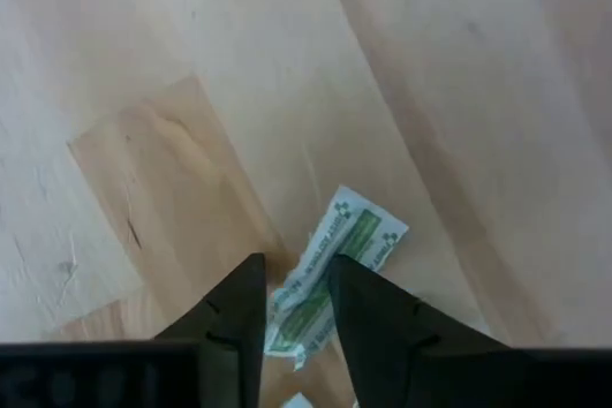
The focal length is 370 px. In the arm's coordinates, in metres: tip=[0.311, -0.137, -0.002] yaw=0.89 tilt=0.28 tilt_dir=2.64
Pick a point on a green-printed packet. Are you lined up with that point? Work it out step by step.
Green-printed packet: pixel (360, 232)
Going straight down, the gripper lands at: (302, 269)
Error right in the image ~ 0.015 m
Error up in the image ~ 0.013 m
Image right, in the arm's axes = (cos(yaw), sin(yaw)) = (cos(0.89), sin(0.89)) = (0.629, 0.777)
Image up, in the arm's axes = (-sin(yaw), cos(yaw)) = (-0.777, 0.629)
Move = error right * image right + error up * image up = 0.015 * (0.629, 0.777) + 0.013 * (-0.777, 0.629) = (-0.001, 0.020) m
Goal = tip + move = (0.311, -0.137) + (-0.001, 0.020) = (0.310, -0.117) m
Length of the move = sqrt((-0.001)**2 + 0.020**2) = 0.02002 m
Lined up (within 0.02 m)? 0.02002 >= 0.02, so no
